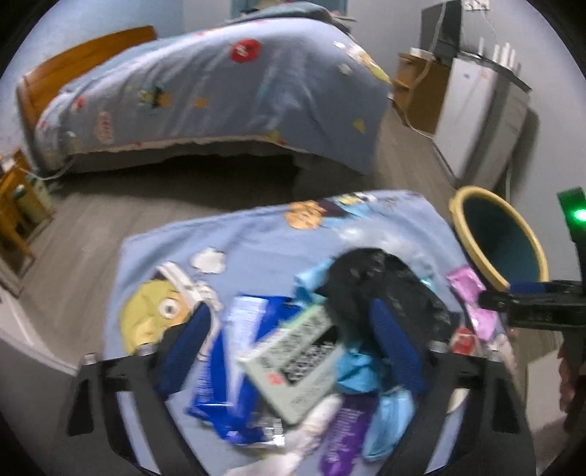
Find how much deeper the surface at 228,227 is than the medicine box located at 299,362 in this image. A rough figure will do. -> 15cm.
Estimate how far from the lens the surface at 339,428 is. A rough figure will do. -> 14cm.
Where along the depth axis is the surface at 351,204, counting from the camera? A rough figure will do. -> 33cm.
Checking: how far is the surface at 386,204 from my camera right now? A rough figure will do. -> 32cm.
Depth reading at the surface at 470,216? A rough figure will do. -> 37cm.
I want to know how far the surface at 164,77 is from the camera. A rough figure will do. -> 44cm.
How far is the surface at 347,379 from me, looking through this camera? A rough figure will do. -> 14cm.
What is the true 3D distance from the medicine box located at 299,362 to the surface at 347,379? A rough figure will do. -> 4cm.
